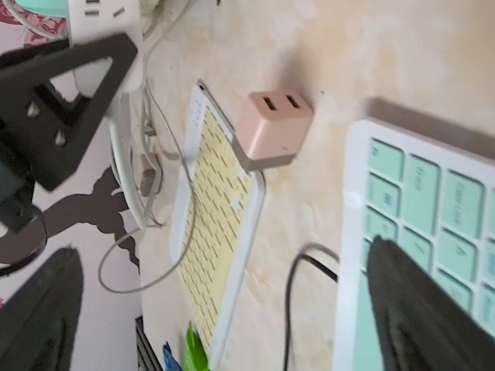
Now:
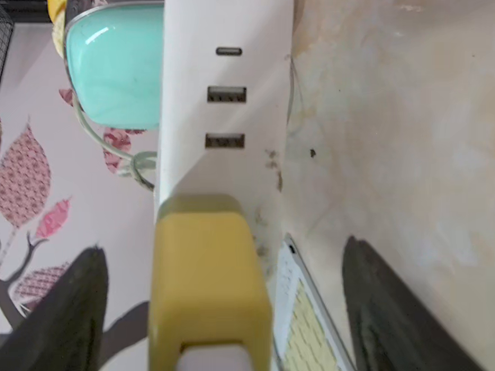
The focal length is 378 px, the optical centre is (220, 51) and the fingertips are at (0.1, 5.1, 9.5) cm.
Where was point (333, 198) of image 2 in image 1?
[233, 29]
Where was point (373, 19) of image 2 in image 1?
out of view
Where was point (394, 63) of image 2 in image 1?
out of view
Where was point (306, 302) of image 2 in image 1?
[212, 119]
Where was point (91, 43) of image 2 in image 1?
out of view
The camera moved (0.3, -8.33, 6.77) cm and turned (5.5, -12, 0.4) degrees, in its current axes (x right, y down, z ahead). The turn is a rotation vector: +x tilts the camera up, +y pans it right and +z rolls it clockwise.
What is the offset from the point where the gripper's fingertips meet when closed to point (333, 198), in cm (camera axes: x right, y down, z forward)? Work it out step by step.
In image 1: (233, 29)
Lens distortion: small, but non-square pixels can throw off triangulation
Estimated depth: about 26.6 cm
Right of the camera: about 7.9 cm
Down from the camera: about 9.7 cm
From the fingertips = (right, down, depth) - fingertips = (7.9, 9.7, 26.6) - (0.1, 5.1, 9.5) = (7.8, 4.6, 17.1) cm
Between the fingers? no
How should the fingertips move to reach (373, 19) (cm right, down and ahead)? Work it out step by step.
In image 1: out of view, so can't triangulate
Estimated depth: about 22.4 cm
Right of the camera: about 9.0 cm
Down from the camera: about -1.7 cm
From the fingertips = (right, down, depth) - fingertips = (9.0, -1.7, 22.4) - (0.1, 5.1, 9.5) = (8.9, -6.8, 12.9) cm
Between the fingers? no
